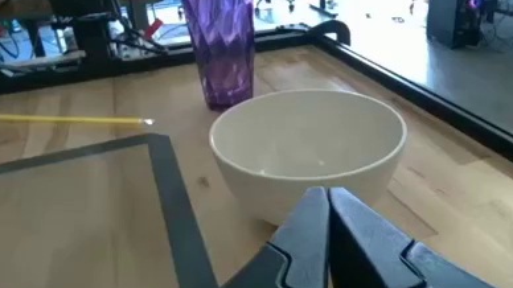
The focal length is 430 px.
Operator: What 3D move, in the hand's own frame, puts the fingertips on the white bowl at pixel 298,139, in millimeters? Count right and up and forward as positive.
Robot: (-7, -83, 269)
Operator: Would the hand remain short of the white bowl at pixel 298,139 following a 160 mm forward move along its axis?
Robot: Yes.
